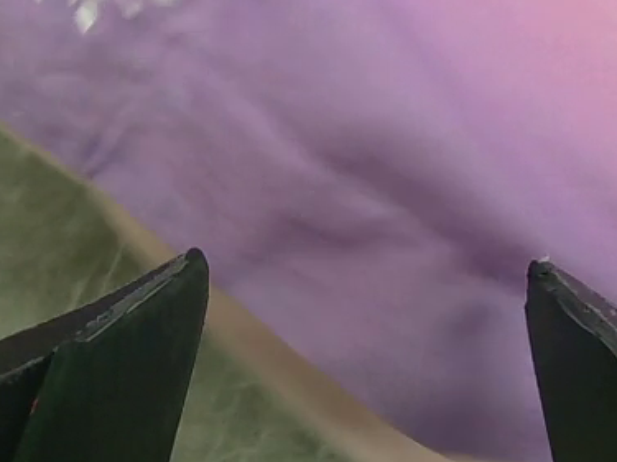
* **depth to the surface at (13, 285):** 38.9 centimeters
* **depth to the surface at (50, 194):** 41.0 centimeters
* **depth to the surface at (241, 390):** 43.5 centimeters
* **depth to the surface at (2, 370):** 8.6 centimeters
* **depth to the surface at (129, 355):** 11.3 centimeters
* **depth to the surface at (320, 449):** 45.1 centimeters
